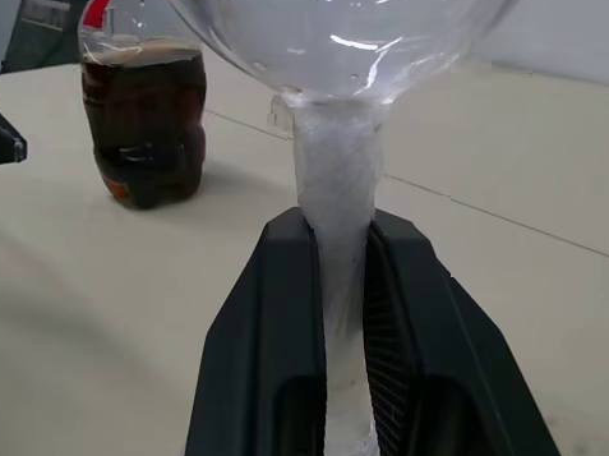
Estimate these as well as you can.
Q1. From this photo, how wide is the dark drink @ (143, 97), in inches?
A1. roughly 2.4 inches

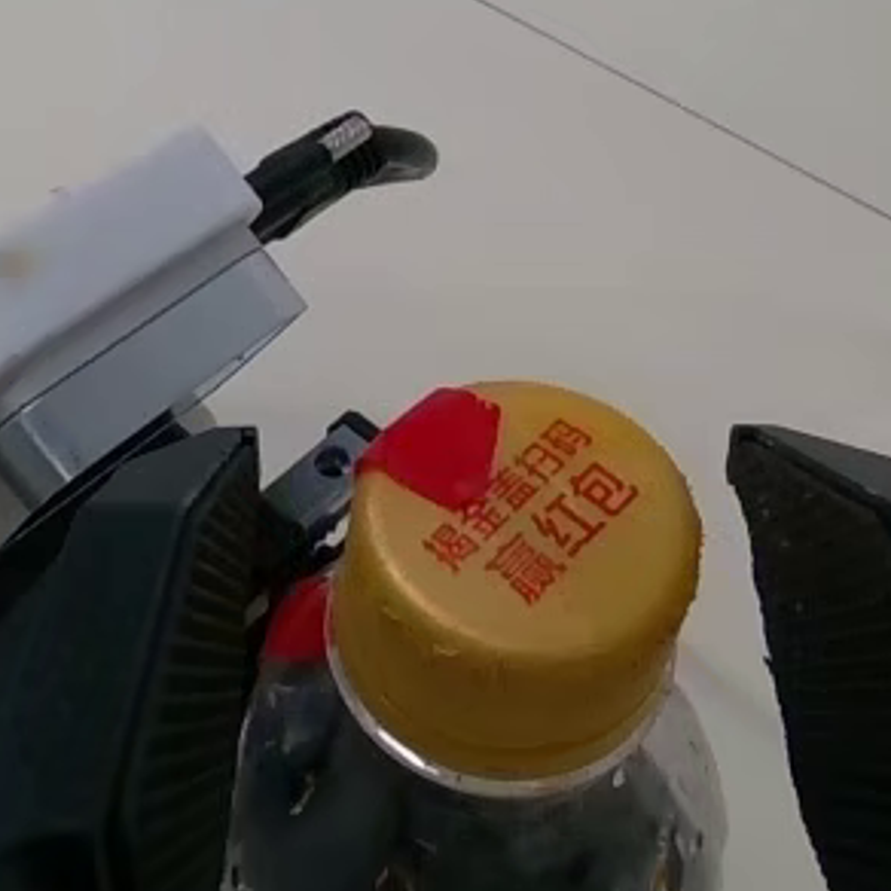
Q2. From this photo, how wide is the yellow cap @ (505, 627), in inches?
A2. roughly 1.0 inches

